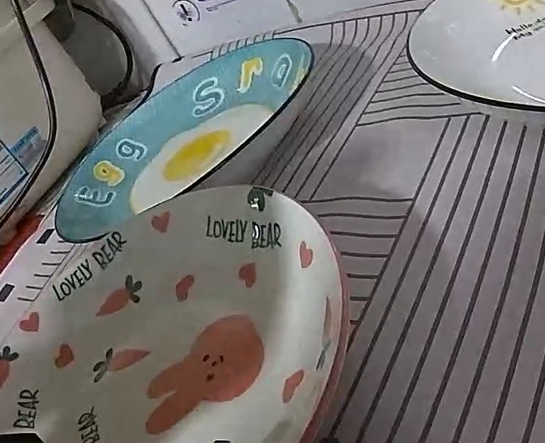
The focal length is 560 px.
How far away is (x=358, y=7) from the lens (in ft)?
1.439

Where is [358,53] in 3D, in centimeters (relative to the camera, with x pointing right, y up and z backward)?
(5.8, 11.7, -37.6)

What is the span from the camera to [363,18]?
0.419 m

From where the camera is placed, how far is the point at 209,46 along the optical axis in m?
0.541

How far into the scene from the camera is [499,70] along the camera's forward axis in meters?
0.277

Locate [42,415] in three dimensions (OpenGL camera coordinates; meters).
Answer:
(-0.109, -0.087, -0.237)

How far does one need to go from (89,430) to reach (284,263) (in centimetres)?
10.2

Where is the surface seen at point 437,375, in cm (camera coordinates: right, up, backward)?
(5.1, -4.6, -16.4)

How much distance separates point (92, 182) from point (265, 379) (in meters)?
0.268

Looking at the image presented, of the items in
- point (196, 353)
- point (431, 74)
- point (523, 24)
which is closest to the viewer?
point (196, 353)

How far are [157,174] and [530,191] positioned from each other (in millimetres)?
251

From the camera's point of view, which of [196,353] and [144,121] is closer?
[196,353]

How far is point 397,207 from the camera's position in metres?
0.234

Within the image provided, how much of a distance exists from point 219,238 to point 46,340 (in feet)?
0.343

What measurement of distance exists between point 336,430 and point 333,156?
0.158m

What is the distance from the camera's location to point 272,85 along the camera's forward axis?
15.12 inches

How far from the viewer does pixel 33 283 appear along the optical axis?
1.245 ft

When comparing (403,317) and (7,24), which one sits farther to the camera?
(7,24)

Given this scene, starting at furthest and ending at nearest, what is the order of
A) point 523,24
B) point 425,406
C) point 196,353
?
1. point 523,24
2. point 196,353
3. point 425,406

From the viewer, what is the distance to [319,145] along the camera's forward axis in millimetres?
307

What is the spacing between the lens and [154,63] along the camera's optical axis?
0.593 metres

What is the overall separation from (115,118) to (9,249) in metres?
0.183

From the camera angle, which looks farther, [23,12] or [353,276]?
[23,12]
